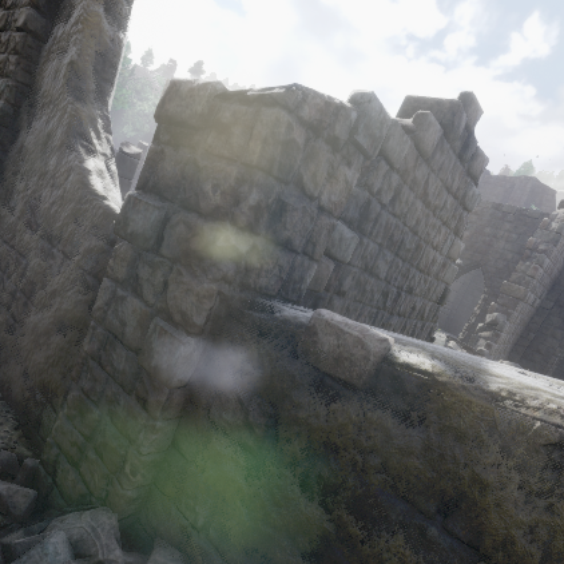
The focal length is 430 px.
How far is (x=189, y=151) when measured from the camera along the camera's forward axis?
3446 mm

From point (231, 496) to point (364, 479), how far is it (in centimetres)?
104

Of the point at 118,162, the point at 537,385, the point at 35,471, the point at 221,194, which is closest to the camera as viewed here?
the point at 537,385

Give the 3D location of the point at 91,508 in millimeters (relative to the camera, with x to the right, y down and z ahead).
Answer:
(-1684, 2002, 3514)

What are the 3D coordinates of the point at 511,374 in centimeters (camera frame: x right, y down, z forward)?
(133, 55, 271)

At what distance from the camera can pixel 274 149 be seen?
3068 mm

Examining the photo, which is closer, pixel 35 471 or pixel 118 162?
pixel 35 471

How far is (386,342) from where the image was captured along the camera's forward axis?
9.06 feet

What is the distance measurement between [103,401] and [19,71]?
560 cm

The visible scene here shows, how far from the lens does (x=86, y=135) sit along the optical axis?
17.8ft

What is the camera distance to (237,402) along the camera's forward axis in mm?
3277

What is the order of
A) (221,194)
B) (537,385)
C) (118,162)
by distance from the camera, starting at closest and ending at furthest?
(537,385) → (221,194) → (118,162)

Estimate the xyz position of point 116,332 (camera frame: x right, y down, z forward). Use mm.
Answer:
(-1495, 453, 3672)

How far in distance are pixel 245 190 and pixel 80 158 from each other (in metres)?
3.30

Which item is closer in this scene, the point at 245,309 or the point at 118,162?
the point at 245,309

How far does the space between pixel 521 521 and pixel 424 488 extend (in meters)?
0.45

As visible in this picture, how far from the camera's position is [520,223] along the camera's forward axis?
819 inches

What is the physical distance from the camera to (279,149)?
311cm

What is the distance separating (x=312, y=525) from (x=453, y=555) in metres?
0.80

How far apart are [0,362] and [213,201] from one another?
4612 mm

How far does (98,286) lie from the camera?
4.40 meters

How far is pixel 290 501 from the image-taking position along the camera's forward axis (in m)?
2.82
